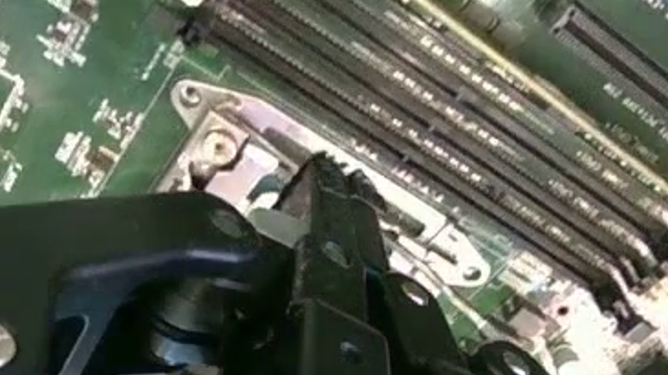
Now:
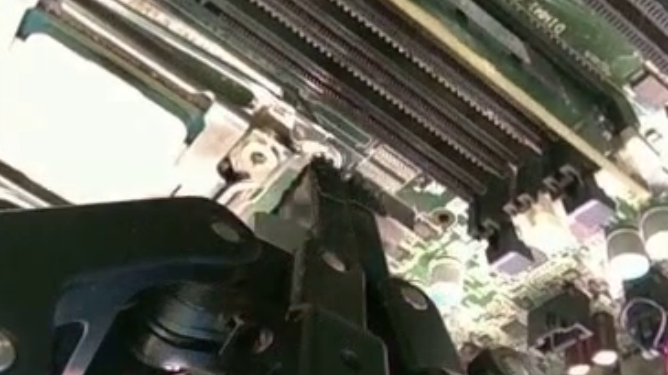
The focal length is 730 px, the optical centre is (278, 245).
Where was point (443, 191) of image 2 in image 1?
[566, 287]
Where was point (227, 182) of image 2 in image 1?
hidden
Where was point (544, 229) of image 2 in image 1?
[662, 303]
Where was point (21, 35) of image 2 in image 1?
[251, 195]
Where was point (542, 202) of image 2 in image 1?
[659, 282]
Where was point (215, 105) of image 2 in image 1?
[397, 236]
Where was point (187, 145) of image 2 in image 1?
hidden
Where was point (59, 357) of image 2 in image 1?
on the gripper
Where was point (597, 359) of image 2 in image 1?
out of view
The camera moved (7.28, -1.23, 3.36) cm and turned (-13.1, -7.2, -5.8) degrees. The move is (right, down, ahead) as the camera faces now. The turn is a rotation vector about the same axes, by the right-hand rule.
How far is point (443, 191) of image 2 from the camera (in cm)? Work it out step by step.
Same point in image 1: (566, 287)
Lens distortion: small
Corrected for the turn = (566, 287) rotated by (13.1, 7.2, 5.8) degrees = (684, 152)
Parallax in x = 684 − 443 = 241 px
Pixels from centre = 684 − 278 = 406 px
Depth = (focal length × move right − pixels from centre × move ahead) ÷ parallax = (730 × 7.28 − 406 × 3.36) ÷ 241 = (5314.4 − 1364.16) ÷ 241 = 3950.24 ÷ 241 = 16.4 cm
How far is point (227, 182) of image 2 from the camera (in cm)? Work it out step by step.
Same point in image 1: hidden, so can't triangulate
Depth ≈ 16.7 cm
